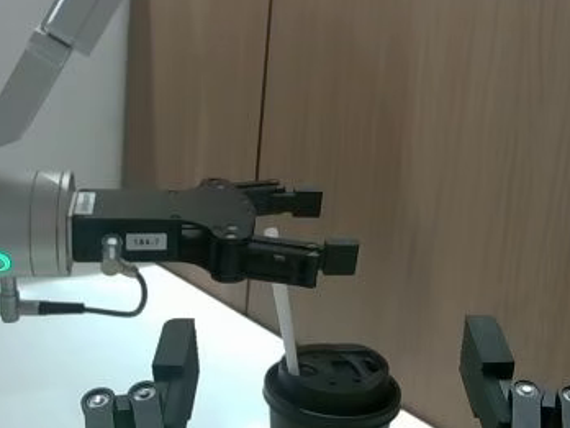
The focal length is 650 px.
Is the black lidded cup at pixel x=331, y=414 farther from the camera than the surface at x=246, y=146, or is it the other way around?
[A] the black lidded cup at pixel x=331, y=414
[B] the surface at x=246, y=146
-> B
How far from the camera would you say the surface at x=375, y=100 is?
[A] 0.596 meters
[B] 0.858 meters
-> A
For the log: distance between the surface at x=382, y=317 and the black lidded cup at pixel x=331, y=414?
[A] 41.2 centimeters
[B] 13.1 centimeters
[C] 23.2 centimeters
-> C
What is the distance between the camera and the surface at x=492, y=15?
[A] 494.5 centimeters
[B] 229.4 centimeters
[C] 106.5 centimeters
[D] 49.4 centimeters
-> D
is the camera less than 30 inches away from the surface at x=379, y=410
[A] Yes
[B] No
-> A
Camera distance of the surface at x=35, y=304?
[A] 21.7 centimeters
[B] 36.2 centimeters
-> B
